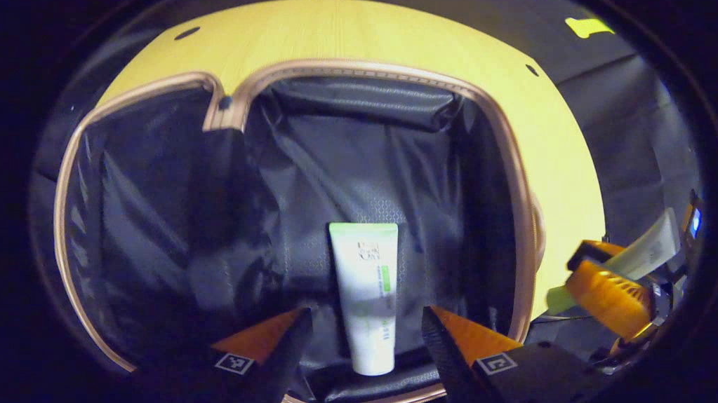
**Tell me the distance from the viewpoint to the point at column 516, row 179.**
15.2 centimetres

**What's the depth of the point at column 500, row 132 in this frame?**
16.2 centimetres

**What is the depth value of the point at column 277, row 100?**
15.7 centimetres

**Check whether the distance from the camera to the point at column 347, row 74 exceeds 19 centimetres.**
no

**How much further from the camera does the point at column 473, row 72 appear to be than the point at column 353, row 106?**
11.8 centimetres

